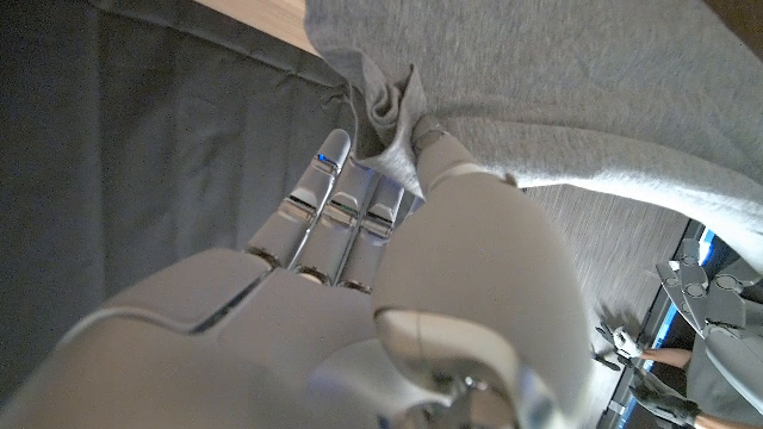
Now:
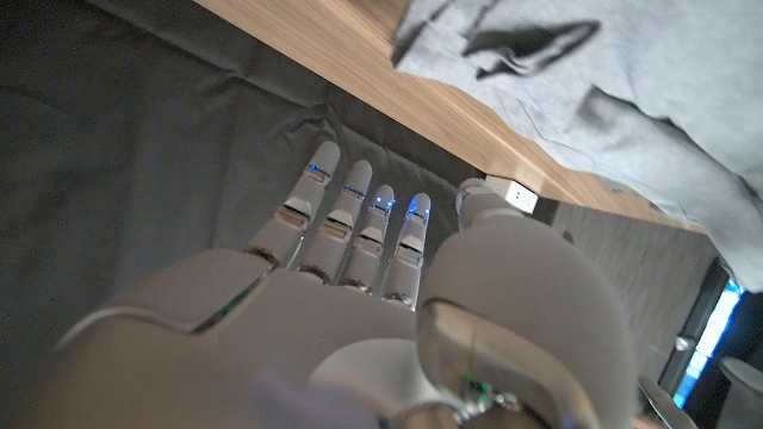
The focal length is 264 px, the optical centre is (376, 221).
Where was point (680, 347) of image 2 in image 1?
[673, 268]
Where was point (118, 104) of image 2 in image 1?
[234, 98]
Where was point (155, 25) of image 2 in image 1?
[247, 52]
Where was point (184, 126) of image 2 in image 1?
[264, 108]
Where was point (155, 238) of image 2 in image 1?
[255, 174]
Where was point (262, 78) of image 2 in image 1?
[303, 73]
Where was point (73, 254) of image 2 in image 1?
[219, 182]
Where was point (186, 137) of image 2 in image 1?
[266, 114]
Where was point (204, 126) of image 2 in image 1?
[274, 107]
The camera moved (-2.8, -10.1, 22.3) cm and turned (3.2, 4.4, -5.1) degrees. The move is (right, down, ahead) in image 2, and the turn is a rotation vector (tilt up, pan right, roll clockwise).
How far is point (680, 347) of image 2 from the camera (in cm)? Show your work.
Same point in image 1: (673, 268)
Lens distortion: small, but non-square pixels can throw off triangulation
Depth by eye ≈ 121.1 cm
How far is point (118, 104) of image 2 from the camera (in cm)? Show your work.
Same point in image 1: (234, 98)
Lens distortion: small, but non-square pixels can throw off triangulation
Depth by eye ≈ 26.9 cm
